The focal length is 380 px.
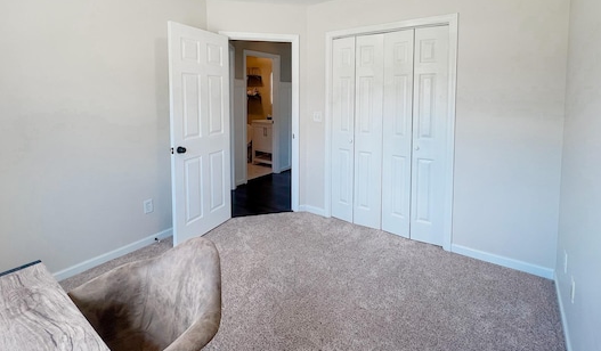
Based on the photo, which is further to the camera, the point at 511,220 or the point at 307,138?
the point at 307,138

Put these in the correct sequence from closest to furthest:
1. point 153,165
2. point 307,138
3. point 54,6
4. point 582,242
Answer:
point 582,242 < point 54,6 < point 153,165 < point 307,138

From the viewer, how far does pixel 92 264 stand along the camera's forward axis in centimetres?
307

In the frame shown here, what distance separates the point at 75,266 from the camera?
2954mm

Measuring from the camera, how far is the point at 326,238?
3.65m

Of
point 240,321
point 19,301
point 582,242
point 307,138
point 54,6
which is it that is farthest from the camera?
point 307,138

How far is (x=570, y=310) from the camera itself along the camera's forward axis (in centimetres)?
199

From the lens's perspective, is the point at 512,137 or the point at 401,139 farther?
the point at 401,139

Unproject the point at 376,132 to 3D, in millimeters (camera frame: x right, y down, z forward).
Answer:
(773, -433, 3775)

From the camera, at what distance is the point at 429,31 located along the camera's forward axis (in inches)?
129

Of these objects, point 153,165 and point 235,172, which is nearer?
point 153,165

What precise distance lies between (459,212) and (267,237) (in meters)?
1.78

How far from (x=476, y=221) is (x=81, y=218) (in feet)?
10.5

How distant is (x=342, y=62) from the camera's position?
155 inches

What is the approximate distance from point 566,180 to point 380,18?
7.03 feet

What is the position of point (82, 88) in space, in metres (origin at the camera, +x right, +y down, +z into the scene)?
(-1.64, -0.66, 2.87)

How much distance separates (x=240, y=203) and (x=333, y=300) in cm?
267

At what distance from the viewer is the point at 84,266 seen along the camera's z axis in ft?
9.89

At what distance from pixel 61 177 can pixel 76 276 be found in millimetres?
766

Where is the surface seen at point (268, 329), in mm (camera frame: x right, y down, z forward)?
(-182, 887, 2179)

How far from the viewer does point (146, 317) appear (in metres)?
1.40

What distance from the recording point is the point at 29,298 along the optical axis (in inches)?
45.2

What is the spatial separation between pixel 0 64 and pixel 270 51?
4262 millimetres
